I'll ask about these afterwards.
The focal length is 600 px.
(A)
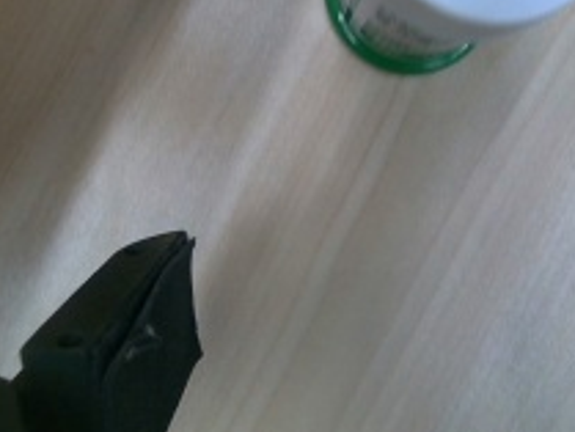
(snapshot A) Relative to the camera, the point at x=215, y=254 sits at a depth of 140mm.
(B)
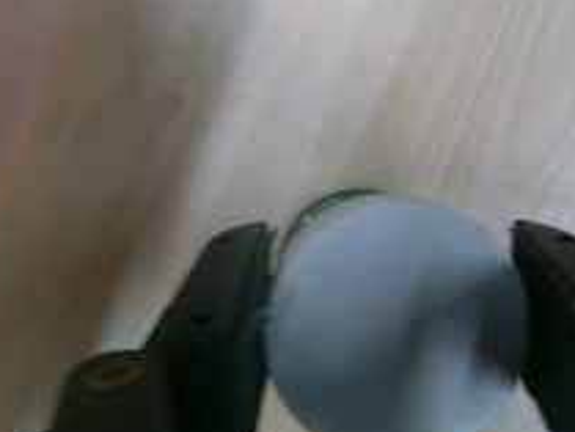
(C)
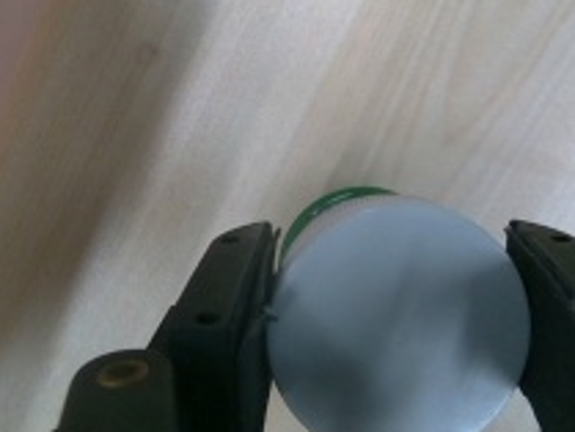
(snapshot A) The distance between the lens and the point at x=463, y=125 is 140mm.
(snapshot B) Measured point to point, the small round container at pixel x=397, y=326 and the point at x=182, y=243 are 67mm apart.
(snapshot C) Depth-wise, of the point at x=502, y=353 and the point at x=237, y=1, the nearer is the point at x=502, y=353.
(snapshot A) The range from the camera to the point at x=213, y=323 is 142mm.
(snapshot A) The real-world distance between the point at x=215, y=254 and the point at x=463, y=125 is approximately 66mm.
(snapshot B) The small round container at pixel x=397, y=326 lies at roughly 88mm from the camera.
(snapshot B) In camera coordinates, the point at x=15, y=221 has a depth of 139mm.
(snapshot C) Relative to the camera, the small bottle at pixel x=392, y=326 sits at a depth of 88mm.
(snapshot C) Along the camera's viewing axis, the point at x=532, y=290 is 89mm out.
